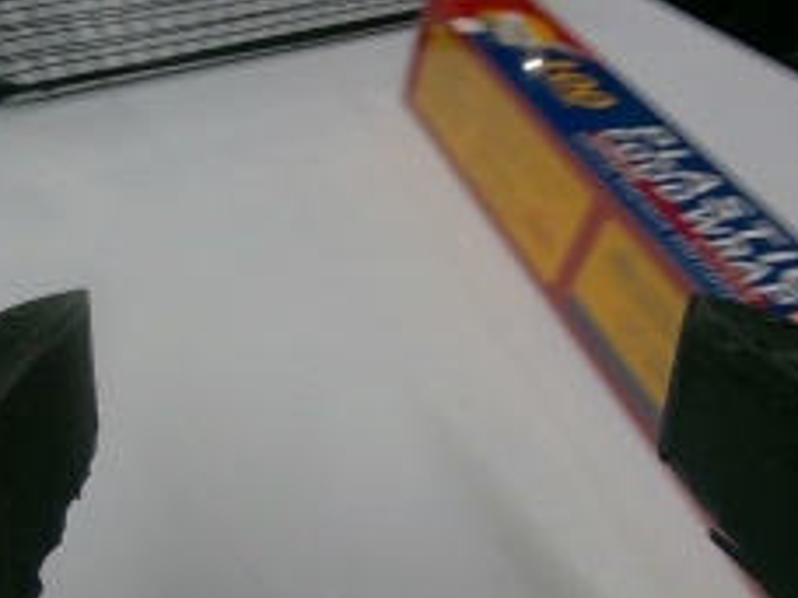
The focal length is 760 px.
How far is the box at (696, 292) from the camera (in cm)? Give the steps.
True size ≈ 7.2 cm
Opposite edges: (613, 384), (768, 213)
Size in the image = √((768 − 613)² + (384 − 213)²) = 231 px
Distance from the camera = focal length × true size ÷ size in the image = 760 × 7.2 ÷ 231 = 23.7 cm
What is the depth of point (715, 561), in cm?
21.1
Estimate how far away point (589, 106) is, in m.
0.273
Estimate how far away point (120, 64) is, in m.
0.343
